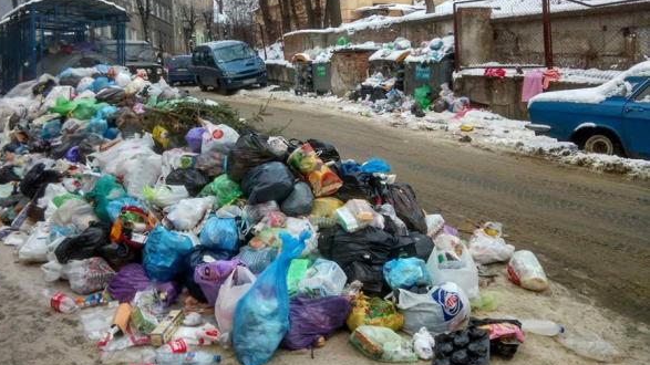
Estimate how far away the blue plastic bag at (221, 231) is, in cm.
455.1
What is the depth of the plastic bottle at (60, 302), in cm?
424.4
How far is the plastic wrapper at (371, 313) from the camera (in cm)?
384.6
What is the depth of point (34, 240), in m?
5.160
